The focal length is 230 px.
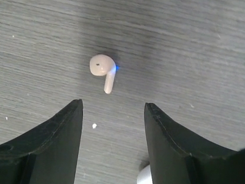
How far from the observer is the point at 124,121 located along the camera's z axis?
192 millimetres

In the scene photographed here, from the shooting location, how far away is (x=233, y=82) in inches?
6.55

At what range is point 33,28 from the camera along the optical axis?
16.2cm

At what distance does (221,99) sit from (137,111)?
64 mm

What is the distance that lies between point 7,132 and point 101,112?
93 millimetres

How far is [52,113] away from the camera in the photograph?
0.644 feet

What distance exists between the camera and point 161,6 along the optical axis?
5.78 inches

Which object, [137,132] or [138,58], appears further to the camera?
[137,132]

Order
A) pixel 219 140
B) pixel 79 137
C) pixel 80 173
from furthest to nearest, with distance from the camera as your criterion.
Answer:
pixel 80 173 > pixel 219 140 > pixel 79 137

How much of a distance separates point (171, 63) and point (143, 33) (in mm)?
30

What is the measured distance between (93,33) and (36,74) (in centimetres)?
5.9

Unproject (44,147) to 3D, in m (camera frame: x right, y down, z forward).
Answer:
(-0.025, 0.018, 0.074)

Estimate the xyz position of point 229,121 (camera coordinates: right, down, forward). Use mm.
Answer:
(83, 23, 182)

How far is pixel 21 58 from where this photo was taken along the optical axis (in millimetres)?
174

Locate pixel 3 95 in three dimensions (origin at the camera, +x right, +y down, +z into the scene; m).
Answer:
(-0.101, 0.003, 0.192)

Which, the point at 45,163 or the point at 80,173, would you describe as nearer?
the point at 45,163

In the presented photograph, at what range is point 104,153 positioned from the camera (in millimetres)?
211

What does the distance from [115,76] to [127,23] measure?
41 mm

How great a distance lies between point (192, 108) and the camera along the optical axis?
7.08 inches

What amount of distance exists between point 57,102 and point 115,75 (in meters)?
0.056

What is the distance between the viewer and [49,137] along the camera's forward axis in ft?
0.281

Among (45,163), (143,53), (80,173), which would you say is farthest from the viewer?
(80,173)

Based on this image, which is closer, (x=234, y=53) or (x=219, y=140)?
(x=234, y=53)
